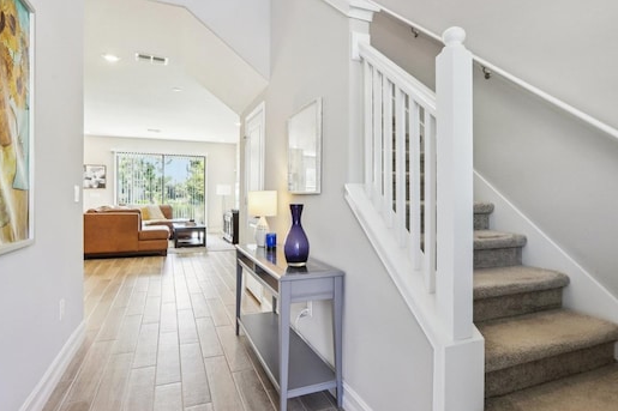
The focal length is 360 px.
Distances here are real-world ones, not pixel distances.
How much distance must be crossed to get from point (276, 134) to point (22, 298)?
6.57ft

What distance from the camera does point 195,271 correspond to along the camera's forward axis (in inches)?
213

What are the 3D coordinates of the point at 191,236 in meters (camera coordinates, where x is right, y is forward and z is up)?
(-2.72, 8.57, -0.72)

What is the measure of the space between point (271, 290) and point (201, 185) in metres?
9.22

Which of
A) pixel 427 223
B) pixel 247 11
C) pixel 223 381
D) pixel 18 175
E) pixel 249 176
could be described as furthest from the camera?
pixel 249 176

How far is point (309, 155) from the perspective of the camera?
242 cm

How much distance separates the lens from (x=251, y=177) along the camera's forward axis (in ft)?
13.3

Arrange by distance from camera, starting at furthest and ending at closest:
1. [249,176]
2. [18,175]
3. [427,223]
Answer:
[249,176]
[18,175]
[427,223]

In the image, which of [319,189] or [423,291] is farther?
[319,189]

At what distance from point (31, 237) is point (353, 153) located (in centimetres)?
169

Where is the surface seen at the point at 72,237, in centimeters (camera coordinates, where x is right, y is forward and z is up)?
(-168, 267, -23)

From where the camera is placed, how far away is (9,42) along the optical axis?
1.61 meters

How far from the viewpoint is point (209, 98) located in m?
6.03

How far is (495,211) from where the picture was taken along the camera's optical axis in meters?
2.30

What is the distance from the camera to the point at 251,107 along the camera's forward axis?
12.9 ft

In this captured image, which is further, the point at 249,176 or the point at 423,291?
the point at 249,176

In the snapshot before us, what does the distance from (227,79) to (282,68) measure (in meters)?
1.08

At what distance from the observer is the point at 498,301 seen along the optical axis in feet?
5.65

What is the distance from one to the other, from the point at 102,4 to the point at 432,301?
347 cm

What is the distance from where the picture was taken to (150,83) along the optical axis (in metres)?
5.39

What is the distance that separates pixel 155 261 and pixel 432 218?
581 cm

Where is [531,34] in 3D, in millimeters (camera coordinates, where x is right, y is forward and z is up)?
(1306, 2004, 1009)

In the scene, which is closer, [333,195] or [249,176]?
[333,195]
